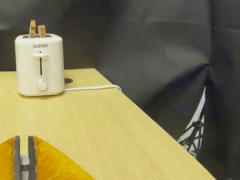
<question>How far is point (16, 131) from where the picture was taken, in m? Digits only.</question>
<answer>0.312</answer>
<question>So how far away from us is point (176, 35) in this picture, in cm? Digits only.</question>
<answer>74.4</answer>
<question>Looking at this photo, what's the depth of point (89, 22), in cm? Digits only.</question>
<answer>69.2</answer>
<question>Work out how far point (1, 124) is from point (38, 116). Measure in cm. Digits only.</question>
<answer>8.2</answer>
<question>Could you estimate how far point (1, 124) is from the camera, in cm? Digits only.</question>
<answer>32.6</answer>
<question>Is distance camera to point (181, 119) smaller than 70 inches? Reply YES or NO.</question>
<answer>YES</answer>
